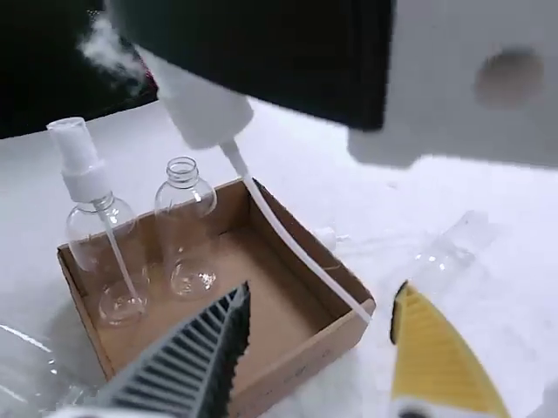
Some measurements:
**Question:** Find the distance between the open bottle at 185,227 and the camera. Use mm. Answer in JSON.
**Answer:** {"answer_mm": 318}

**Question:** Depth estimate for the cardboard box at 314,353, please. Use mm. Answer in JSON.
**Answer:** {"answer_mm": 292}

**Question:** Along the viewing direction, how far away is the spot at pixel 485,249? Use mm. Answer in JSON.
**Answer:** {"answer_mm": 433}

